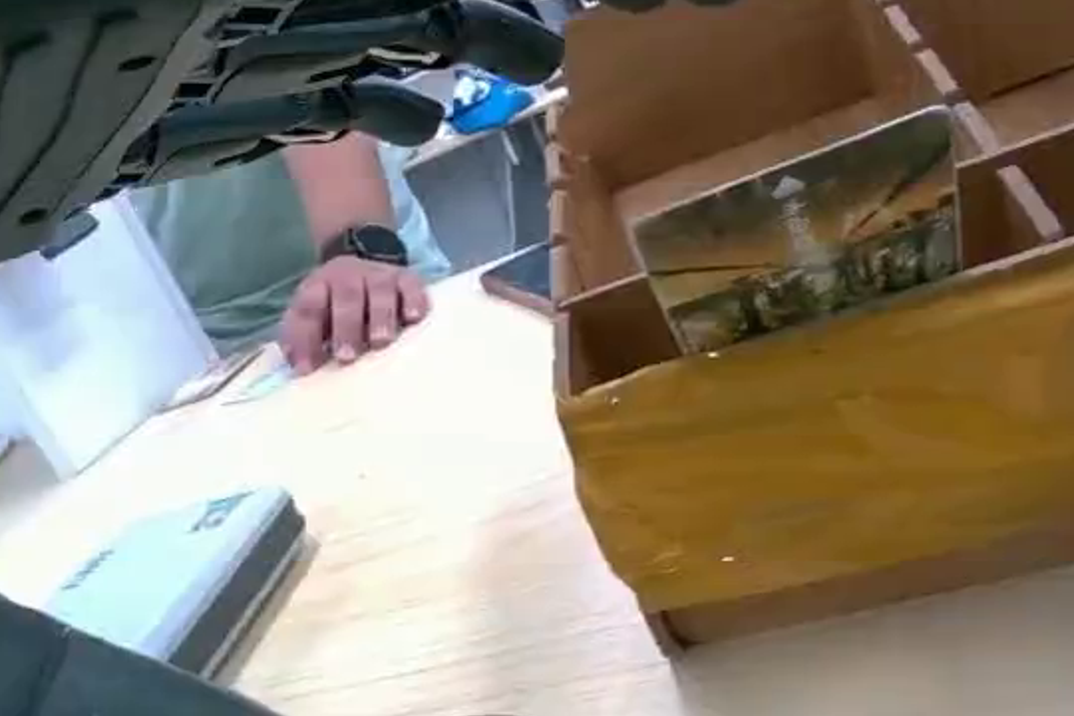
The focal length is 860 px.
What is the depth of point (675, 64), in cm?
27.9
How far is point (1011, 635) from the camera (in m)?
0.17
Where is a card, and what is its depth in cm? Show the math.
Position in the image: (800, 237)
Edge pixels: (658, 298), (956, 185)
Size in pixels = √((956 − 658)² + (298 − 185)²) = 319 px
Real size ≈ 5.3 cm
Distance = focal length × real size / size in pixels = 860 × 5.3 / 319 = 14.3 cm
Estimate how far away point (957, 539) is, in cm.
17.4
